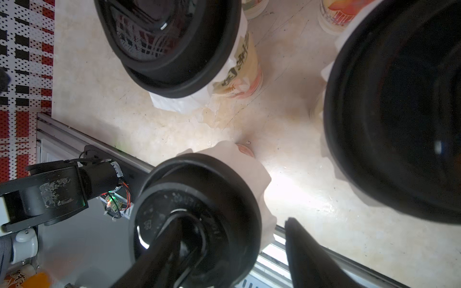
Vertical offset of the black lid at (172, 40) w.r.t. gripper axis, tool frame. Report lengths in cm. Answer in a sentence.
That's 9.4 centimetres up, gripper frame.
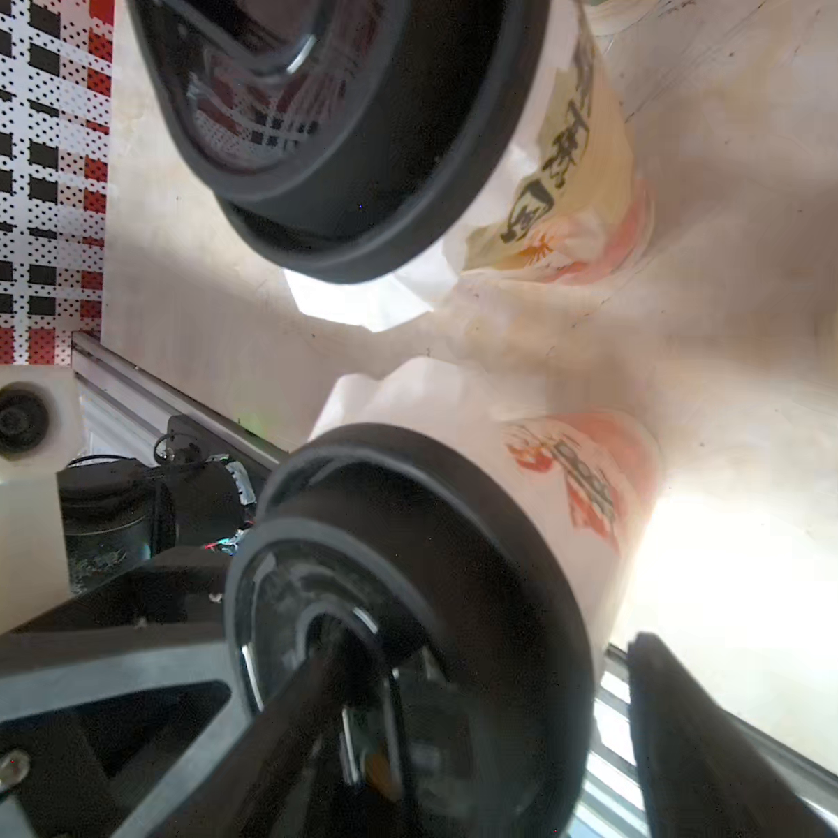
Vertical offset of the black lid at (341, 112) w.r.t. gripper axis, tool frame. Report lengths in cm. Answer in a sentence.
That's 9.4 centimetres up, gripper frame.
